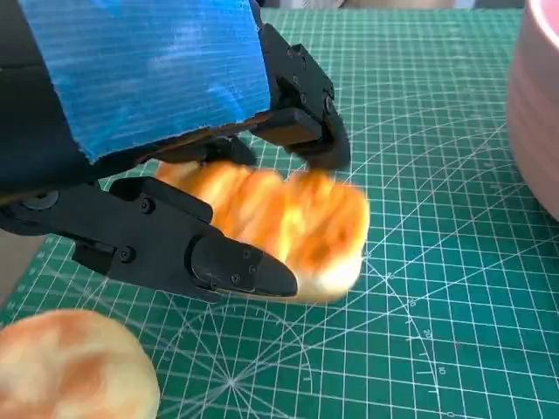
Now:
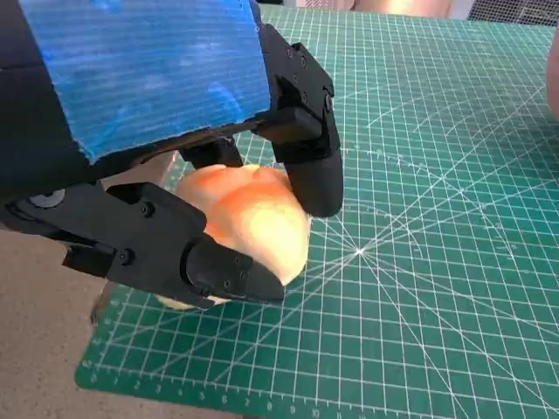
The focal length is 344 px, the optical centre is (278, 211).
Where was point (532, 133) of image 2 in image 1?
[500, 178]
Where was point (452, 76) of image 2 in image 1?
[409, 95]
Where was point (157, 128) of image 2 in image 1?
on the gripper
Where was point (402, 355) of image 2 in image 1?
out of view
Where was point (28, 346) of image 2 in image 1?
out of view
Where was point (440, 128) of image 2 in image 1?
[378, 178]
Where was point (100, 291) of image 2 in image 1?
out of view
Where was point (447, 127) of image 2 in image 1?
[387, 176]
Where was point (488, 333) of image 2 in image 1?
out of view
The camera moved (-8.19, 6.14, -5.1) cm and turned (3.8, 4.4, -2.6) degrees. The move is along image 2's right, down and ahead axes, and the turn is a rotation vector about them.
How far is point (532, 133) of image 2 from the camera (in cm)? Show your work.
Same point in image 1: (500, 178)
Lens distortion: small
Without the rotation = (500, 178) rotated by (-3.8, -4.4, 2.6) degrees = (464, 211)
Parallax in y = 211 − 133 = 78 px
Pixels from centre = 211 − 211 = 0 px
Depth = (focal length × move down − pixels from centre × move ahead) / parallax = (344 × 6.14 − 0 × (-5.1)) / 78 = (2112.16 − 0) / 78 = 2112.16 / 78 = 27.1 cm
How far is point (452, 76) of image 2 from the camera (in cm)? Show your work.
Same point in image 1: (409, 95)
Lens distortion: small
Without the rotation = (409, 95) rotated by (-3.8, -4.4, 2.6) degrees = (382, 128)
Parallax in x = 382 − 452 = -70 px
Pixels from centre = 382 − 278 = 104 px
Depth = (focal length × move right − pixels from centre × move ahead) / parallax = (344 × (-8.19) − 104 × (-5.1)) / (-70) = (-2817.36 − (-530.4)) / (-70) = -2286.96 / (-70) = 32.7 cm
